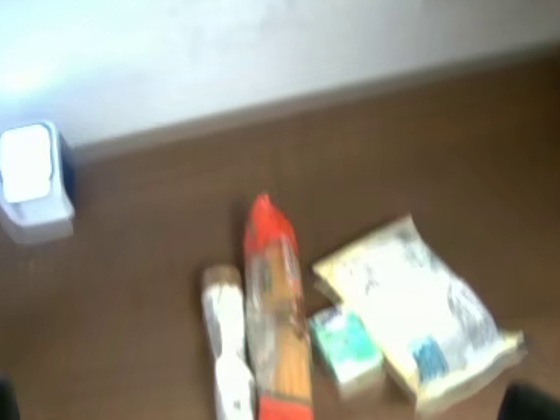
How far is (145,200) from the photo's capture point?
69.7cm

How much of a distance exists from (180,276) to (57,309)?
6.30 inches

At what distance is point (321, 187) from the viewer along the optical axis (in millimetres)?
683

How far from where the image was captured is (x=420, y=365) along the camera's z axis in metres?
0.494

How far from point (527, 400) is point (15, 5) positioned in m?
0.669

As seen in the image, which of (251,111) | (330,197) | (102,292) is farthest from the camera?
(251,111)

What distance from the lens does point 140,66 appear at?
2.239 feet

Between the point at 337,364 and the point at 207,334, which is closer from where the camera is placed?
the point at 337,364

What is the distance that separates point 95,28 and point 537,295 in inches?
24.63

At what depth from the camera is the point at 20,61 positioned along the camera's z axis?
636 millimetres

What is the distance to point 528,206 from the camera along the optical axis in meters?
0.640

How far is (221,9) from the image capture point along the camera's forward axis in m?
0.643

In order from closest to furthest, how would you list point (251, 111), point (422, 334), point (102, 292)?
point (422, 334), point (102, 292), point (251, 111)

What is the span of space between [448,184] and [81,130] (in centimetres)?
54.4

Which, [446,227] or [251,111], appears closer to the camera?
[446,227]

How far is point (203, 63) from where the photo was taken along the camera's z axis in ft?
2.307

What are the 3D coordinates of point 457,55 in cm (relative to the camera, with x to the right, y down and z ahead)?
(27.7, -24.2, 79.3)

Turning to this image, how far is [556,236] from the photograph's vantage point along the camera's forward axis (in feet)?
2.006

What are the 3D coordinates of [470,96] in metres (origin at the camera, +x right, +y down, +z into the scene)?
(0.288, -0.171, 0.764)

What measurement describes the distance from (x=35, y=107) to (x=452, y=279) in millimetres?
604

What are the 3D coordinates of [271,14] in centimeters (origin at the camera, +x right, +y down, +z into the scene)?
(-1.2, -26.0, 66.5)

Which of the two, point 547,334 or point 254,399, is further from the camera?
point 547,334

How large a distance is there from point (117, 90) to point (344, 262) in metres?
0.409
